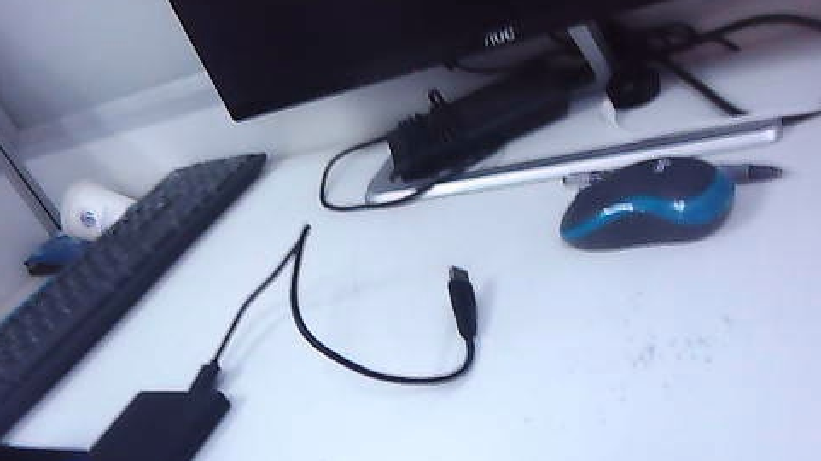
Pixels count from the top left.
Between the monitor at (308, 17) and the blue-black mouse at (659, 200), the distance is 33.4 centimeters.
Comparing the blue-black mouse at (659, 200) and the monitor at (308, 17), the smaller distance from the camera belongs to the blue-black mouse.
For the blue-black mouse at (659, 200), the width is 4.9 centimeters.
